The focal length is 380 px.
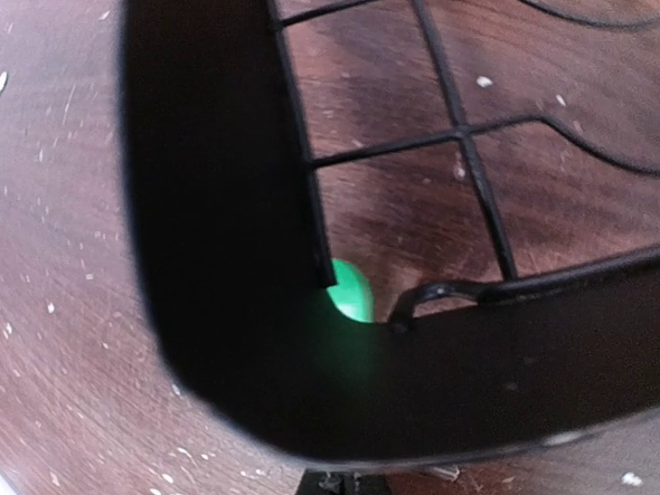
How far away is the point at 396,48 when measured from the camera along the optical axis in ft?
0.308

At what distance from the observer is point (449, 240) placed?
91 millimetres

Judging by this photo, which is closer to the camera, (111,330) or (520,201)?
(520,201)

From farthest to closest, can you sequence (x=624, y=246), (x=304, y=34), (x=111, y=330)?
(x=111, y=330)
(x=304, y=34)
(x=624, y=246)

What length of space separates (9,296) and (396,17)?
0.210 metres

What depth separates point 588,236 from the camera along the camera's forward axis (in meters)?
0.080

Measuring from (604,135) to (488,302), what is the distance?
0.179 feet

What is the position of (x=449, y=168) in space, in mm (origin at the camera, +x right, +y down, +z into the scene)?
(30, -20, 91)

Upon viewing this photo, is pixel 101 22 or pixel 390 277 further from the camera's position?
pixel 101 22

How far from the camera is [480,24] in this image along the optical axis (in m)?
0.087

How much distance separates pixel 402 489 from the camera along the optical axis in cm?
9.3

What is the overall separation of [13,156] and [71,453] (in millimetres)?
150

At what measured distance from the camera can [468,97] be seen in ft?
0.291

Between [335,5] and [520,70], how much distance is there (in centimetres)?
5.7

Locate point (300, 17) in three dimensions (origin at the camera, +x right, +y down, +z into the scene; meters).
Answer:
(-0.009, -0.071, 0.102)

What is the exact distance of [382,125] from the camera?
0.312 ft

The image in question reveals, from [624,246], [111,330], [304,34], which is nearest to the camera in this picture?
[624,246]

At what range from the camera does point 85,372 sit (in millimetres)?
127

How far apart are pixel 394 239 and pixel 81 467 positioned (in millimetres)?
174

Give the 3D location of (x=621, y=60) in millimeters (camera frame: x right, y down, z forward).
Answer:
(81, -52, 75)

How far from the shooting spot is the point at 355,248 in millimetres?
97

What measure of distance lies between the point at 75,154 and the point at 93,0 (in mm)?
82
